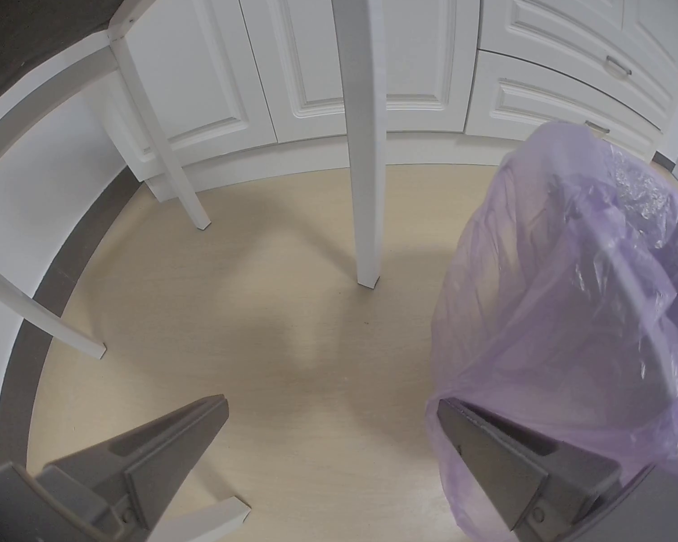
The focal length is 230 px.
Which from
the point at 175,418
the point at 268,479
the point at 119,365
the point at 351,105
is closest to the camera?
the point at 175,418

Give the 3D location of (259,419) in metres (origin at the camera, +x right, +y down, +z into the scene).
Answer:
(-0.090, 0.170, 0.228)

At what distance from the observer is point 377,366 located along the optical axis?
25.8cm

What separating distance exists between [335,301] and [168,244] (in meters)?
0.40

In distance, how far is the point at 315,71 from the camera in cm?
34.6

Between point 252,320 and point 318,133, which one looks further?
point 318,133

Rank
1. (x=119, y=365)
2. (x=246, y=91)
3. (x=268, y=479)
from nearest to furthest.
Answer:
(x=268, y=479) < (x=119, y=365) < (x=246, y=91)

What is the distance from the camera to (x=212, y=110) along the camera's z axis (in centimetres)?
38.2

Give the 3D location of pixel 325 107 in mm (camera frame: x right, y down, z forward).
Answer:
(-24, -320, 404)

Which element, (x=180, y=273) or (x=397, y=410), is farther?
(x=180, y=273)

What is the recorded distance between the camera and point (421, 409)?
0.22m

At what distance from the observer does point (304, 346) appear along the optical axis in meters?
0.28

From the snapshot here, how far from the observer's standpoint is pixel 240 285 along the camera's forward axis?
1.137 ft

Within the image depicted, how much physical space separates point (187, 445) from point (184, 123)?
573 mm

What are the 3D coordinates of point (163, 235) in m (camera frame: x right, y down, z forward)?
(-0.406, -0.089, 0.459)

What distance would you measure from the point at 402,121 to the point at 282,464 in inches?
23.32

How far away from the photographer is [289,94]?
378 millimetres

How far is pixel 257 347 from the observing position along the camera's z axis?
0.28 metres

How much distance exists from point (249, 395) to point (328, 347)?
11.5cm

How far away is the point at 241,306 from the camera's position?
323 mm

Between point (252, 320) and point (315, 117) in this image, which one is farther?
point (315, 117)

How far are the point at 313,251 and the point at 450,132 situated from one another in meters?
0.40

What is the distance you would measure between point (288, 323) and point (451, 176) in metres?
0.46
